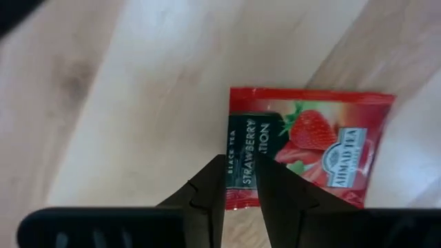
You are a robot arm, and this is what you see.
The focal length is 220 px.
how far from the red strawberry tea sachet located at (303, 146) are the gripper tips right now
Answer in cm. 3.2
